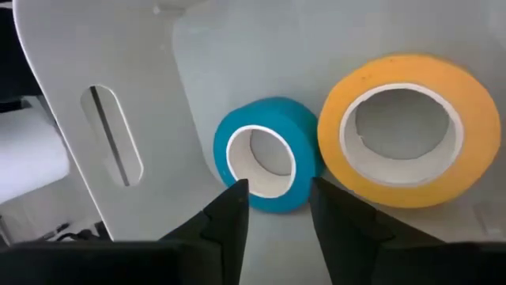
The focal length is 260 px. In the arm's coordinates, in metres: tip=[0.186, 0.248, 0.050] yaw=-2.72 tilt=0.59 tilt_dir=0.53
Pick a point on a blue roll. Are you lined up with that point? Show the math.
Blue roll: pixel (277, 115)
Where the gripper would land: (301, 166)
Gap right in the picture: about -0.015 m
Gap up in the picture: about 0.023 m
Picture right, in the arm's axes = (cos(yaw), sin(yaw)) = (cos(-2.72), sin(-2.72)) = (-0.912, -0.409)
Picture up, in the arm's axes = (-sin(yaw), cos(yaw)) = (0.409, -0.912)
Move = gap right * picture right + gap up * picture up = -0.015 * (-0.912, -0.409) + 0.023 * (0.409, -0.912) = (0.023, -0.015) m
Goal = tip + move = (0.186, 0.248) + (0.023, -0.015) = (0.209, 0.233) m
Distance to move = sqrt(0.023^2 + (-0.015)^2) = 0.027 m
Lined up (within 0.02 m)? 0.027 >= 0.02, so no
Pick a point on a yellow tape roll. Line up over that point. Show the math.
Yellow tape roll: pixel (419, 182)
Where the gripper would land: (301, 166)
Gap right in the picture: about 0.049 m
Gap up in the picture: about 0.006 m (measured in the arm's xy plane; from this camera angle, the point appears below the landing spot)
Picture right, in the arm's axes = (cos(yaw), sin(yaw)) = (cos(-2.72), sin(-2.72)) = (-0.912, -0.409)
Picture up, in the arm's axes = (-sin(yaw), cos(yaw)) = (0.409, -0.912)
Move = gap right * picture right + gap up * picture up = 0.049 * (-0.912, -0.409) + 0.006 * (0.409, -0.912) = (-0.042, -0.026) m
Goal = tip + move = (0.186, 0.248) + (-0.042, -0.026) = (0.144, 0.222) m
Distance to move = sqrt((-0.042)^2 + (-0.026)^2) = 0.049 m
Already lined up (within 0.02 m)? 0.049 >= 0.02, so no
